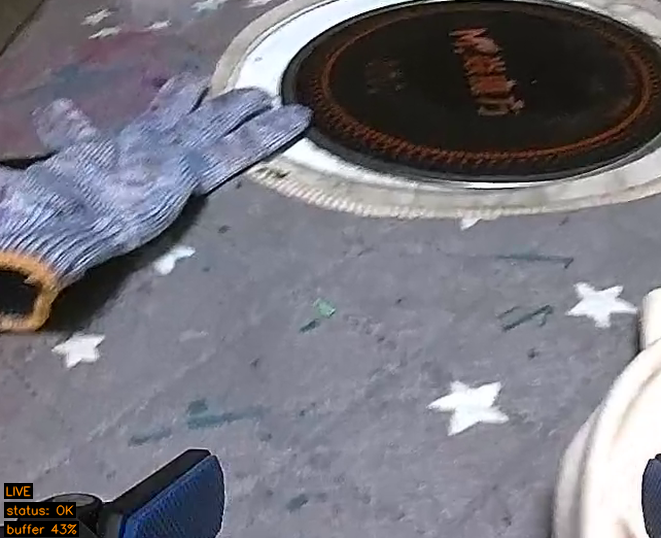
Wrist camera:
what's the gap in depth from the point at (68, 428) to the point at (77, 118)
Approximately 147 mm.
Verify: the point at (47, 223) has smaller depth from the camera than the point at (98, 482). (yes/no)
No.
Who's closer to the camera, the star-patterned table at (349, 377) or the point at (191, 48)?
The star-patterned table at (349, 377).
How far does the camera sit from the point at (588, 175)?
Approximately 337 mm.
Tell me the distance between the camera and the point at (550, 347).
Approximately 260 mm.
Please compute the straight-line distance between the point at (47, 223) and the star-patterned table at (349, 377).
Approximately 140 mm.
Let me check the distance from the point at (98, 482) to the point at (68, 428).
Approximately 29 mm.
